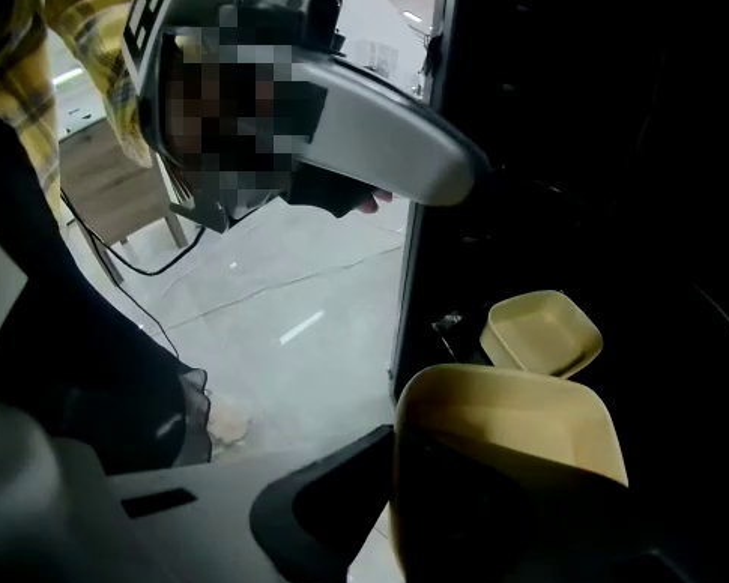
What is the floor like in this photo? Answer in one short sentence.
The floor is pale, shiny and smooth.
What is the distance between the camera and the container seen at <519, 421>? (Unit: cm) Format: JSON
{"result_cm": 11.7}
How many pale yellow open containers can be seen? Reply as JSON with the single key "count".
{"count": 2}
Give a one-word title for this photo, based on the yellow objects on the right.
Containers
